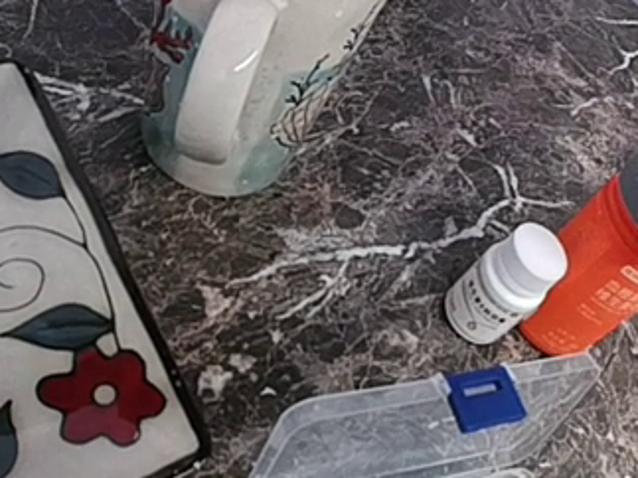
need distance point (536, 469) to point (168, 190)
In centimetres, please. No need to be exact. Number only.

21

Estimate how far from the lens point (127, 413) is. In centimetres, please. No need to be exact. Number only.

23

What's the z-distance of point (536, 469) from the camera, in centimetres? No need to be exact. Number only.

29

